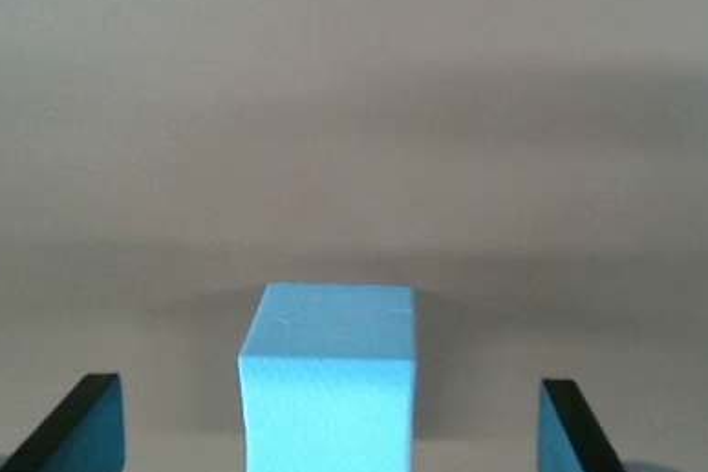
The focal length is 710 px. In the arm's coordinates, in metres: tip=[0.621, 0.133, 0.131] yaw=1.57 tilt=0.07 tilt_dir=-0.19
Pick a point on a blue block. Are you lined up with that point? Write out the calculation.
Blue block: pixel (326, 361)
Where the gripper would land: (359, 222)
Error right in the picture ~ -0.009 m
Error up in the picture ~ -0.028 m
Picture right, in the arm's axes = (cos(yaw), sin(yaw)) = (cos(1.57), sin(1.57)) = (0.001, 1.000)
Picture up, in the arm's axes = (-sin(yaw), cos(yaw)) = (-1.000, 0.001)
Move = error right * picture right + error up * picture up = -0.009 * (0.001, 1.000) + (-0.028) * (-1.000, 0.001) = (0.028, -0.009) m
Goal = tip + move = (0.621, 0.133) + (0.028, -0.009) = (0.649, 0.124) m
Length of the move = sqrt(0.028**2 + (-0.009)**2) = 0.029 m
Lined up (within 0.02 m)? 0.029 >= 0.02, so no
